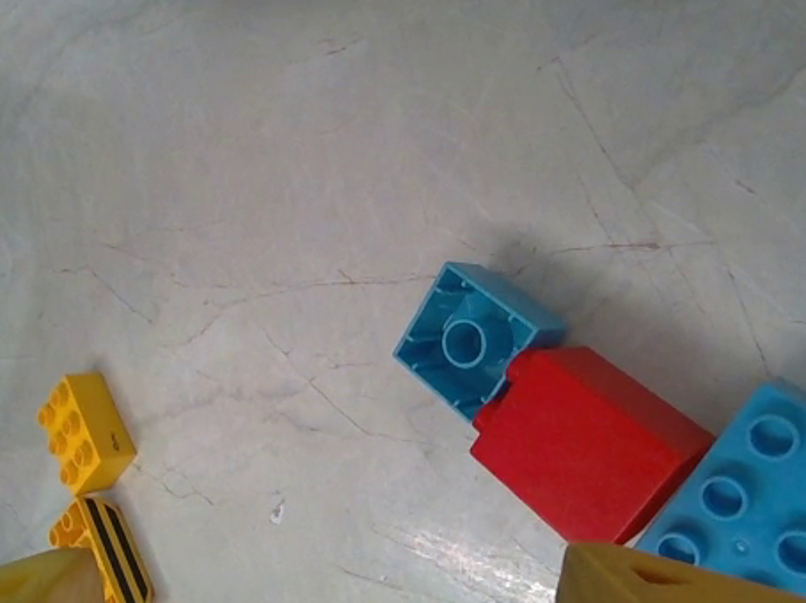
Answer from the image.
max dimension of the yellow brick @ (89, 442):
0.056 metres
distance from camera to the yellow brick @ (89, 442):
0.311 metres
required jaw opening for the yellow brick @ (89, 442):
0.037 metres
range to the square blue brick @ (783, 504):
0.139 metres
